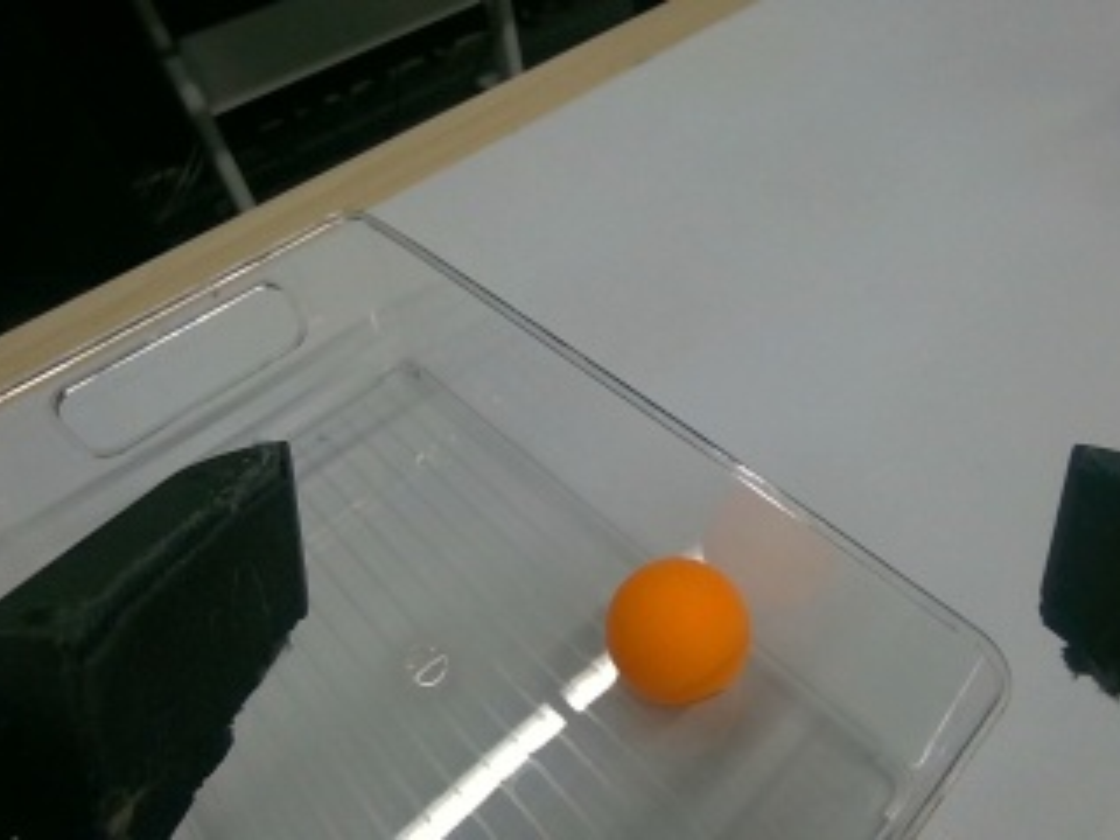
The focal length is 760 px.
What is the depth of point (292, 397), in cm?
33.3
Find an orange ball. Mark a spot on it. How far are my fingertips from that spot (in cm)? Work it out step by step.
Where the fingertips would meet: at (670, 470), depth ≈ 11.4 cm
Orange ball: at (673, 617), depth ≈ 20.3 cm
Ahead = object depth − fingertip depth = 20.3 − 11.4 = 8.9 cm
Right of the fingertips ≈ 0.9 cm
Down from the fingertips ≈ 4.5 cm
Distance = √(ahead² + right² + down²) = √(8.9² + 0.9² + 4.5²) = 10.0 cm
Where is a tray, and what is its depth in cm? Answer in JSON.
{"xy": [498, 477], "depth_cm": 29.1}
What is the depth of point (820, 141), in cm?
43.4
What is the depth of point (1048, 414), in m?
0.289
